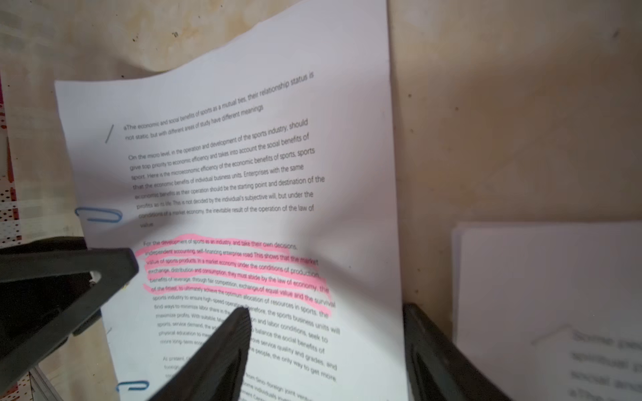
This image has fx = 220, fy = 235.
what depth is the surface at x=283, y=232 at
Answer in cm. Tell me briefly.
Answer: Maybe 12.5 cm.
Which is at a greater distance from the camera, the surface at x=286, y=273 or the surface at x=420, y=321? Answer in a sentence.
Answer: The surface at x=286, y=273 sits farther back.
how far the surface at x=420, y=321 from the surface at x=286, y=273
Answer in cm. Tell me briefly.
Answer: Somewhere around 7.1 cm.
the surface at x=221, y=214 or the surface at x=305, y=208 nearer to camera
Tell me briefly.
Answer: Looks like the surface at x=305, y=208.
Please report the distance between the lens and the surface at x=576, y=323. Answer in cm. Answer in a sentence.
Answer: The surface at x=576, y=323 sits about 7.5 cm away.
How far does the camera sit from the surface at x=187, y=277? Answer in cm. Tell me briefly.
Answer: Close to 16.3 cm.
